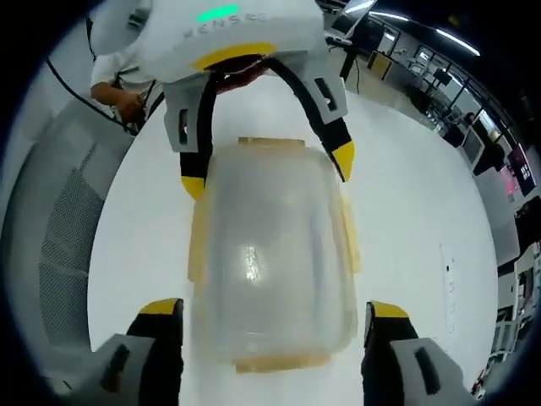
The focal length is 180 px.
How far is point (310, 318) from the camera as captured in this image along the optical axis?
0.140 metres

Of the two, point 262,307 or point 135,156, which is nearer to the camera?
point 262,307

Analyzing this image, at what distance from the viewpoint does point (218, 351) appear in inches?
4.96

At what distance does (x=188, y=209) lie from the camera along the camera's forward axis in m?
0.199

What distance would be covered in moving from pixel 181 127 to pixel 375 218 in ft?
0.820

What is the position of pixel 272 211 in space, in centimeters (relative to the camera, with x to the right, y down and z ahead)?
(0.1, -0.4, 17.8)

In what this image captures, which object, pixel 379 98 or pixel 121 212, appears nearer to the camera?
pixel 121 212

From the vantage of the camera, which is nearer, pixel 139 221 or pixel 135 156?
pixel 139 221

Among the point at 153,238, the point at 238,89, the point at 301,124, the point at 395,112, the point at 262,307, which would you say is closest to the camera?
the point at 262,307

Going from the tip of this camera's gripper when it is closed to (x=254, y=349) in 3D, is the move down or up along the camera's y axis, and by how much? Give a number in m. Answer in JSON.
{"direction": "down", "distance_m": 0.065}

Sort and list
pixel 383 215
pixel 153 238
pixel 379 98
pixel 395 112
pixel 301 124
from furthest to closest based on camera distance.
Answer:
pixel 379 98
pixel 395 112
pixel 301 124
pixel 383 215
pixel 153 238

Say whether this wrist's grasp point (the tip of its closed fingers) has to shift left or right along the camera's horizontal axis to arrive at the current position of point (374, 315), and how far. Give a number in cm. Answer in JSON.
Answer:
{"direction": "right", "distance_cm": 4.5}

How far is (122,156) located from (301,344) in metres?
0.385

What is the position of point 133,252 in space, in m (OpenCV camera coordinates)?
(-0.169, 0.045, 0.167)

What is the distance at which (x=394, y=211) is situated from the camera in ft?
0.755

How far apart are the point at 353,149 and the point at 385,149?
0.248m

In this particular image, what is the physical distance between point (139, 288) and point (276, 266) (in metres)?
0.162

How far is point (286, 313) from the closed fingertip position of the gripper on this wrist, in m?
0.034

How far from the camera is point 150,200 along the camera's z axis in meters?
0.197

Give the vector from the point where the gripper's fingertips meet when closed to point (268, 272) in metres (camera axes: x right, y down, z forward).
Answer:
(-0.014, -0.004, 0.029)

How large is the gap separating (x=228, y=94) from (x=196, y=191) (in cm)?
29.6

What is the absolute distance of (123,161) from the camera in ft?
0.725

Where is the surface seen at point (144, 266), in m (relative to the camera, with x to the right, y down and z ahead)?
(-0.148, 0.058, 0.163)

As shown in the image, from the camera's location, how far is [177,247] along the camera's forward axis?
17.8 centimetres

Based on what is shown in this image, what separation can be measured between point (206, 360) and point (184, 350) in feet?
0.089

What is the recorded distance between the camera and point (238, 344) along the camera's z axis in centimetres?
12.9

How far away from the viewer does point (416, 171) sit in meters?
0.284
